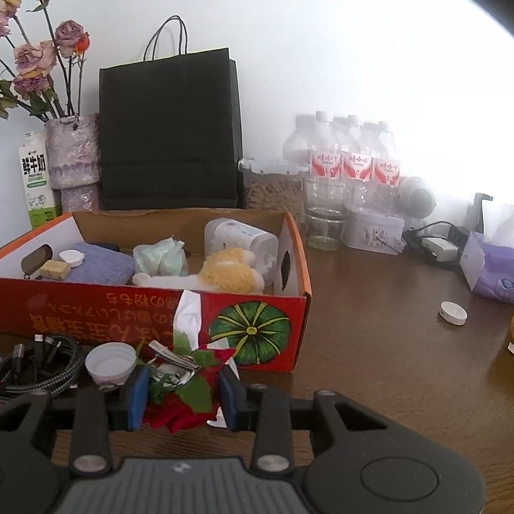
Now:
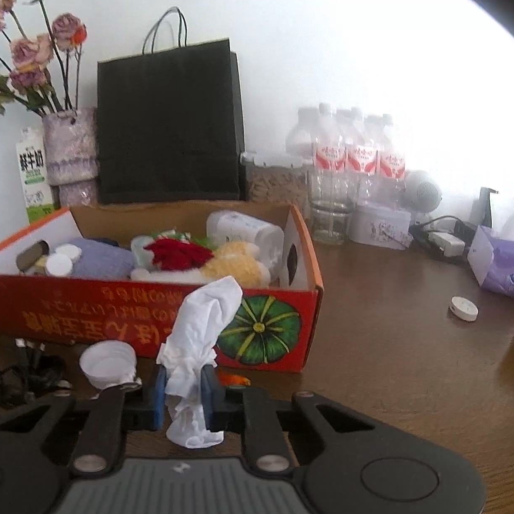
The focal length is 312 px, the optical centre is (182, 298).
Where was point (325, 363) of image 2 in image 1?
[314, 364]
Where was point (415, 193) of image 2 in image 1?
[409, 200]
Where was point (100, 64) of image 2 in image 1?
[102, 71]
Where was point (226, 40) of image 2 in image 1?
[225, 49]
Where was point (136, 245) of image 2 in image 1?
[137, 251]
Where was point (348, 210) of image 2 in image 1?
[343, 217]
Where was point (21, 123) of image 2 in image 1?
[23, 127]
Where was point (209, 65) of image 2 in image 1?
[209, 73]
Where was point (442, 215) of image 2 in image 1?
[436, 221]
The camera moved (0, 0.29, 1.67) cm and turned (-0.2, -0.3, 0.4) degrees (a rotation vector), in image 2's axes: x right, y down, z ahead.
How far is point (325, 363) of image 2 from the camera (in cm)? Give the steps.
In image 1: (314, 364)
Lens distortion: too large to triangulate
Depth by eye ≈ 22.3 cm
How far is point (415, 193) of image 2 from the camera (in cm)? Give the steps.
In image 1: (409, 200)
Lens distortion: too large to triangulate
Depth by eye ≈ 42.4 cm
